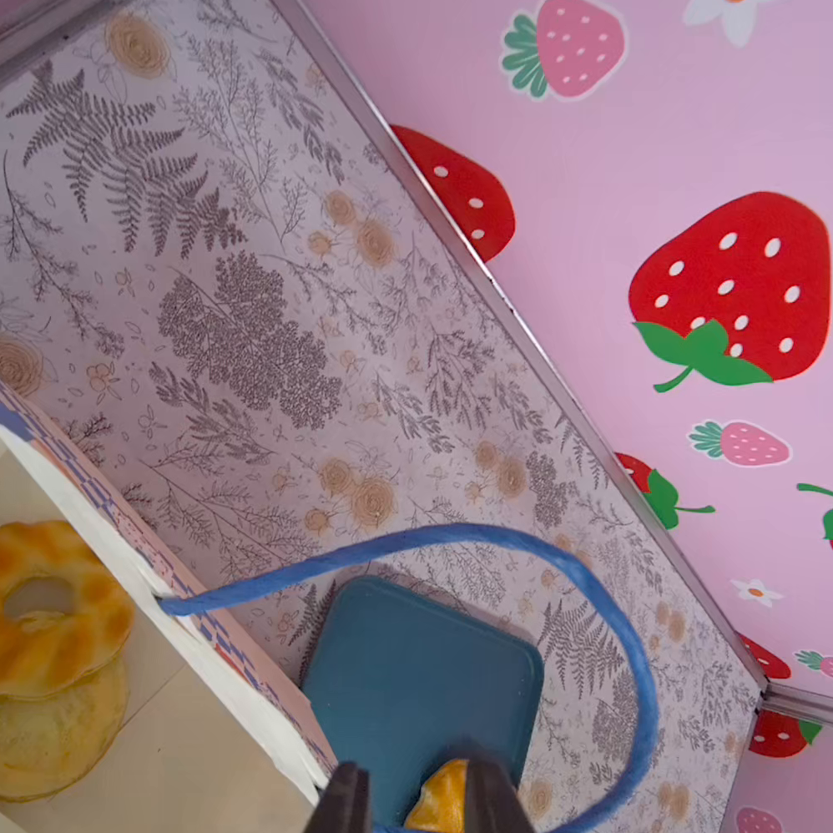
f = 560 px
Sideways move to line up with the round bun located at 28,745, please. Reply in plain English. Measured left/right from the fingertips, the round bun located at 28,745 sits 211 millimeters left.
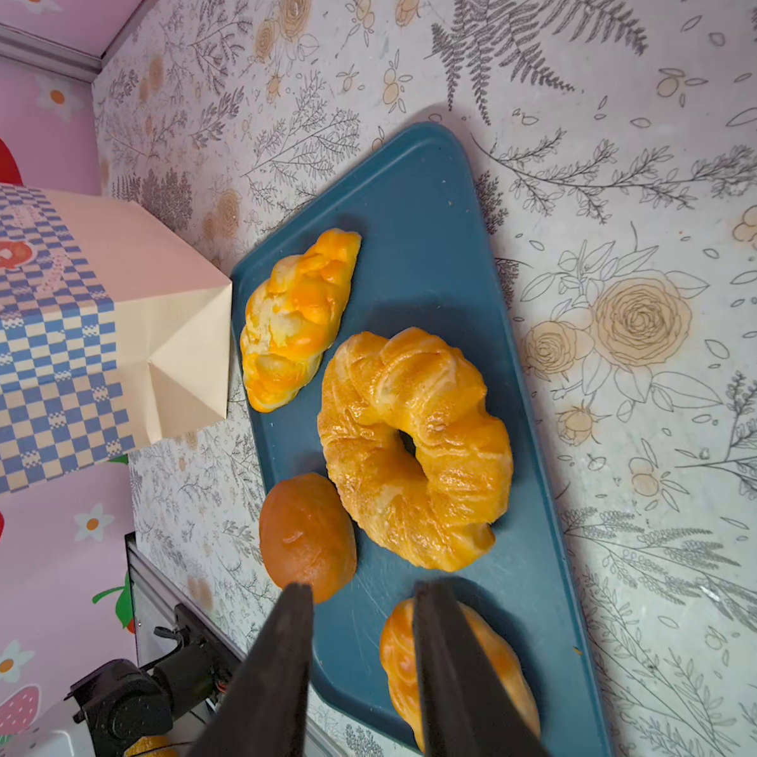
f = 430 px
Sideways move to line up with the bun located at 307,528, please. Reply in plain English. Measured left/right from the fingertips, the bun located at 307,528 sits 38 millimeters left.
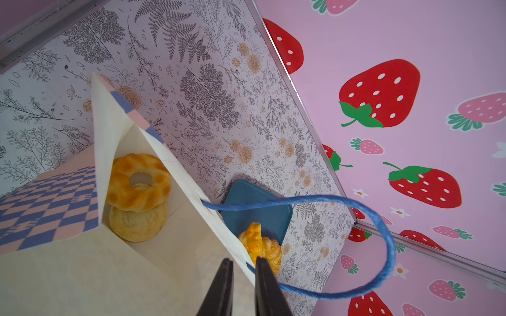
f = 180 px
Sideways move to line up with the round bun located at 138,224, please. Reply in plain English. Measured left/right from the fingertips, the round bun located at 138,224 sits 179 millimeters left.
